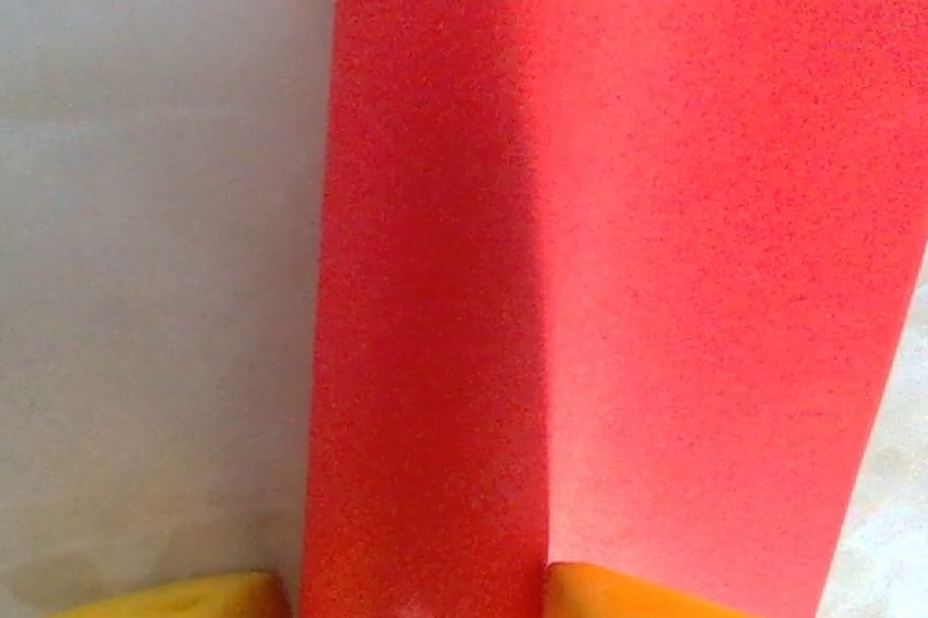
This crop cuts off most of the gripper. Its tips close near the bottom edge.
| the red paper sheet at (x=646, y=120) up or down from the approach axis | Up. |
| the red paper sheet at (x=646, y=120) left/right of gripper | Right. |
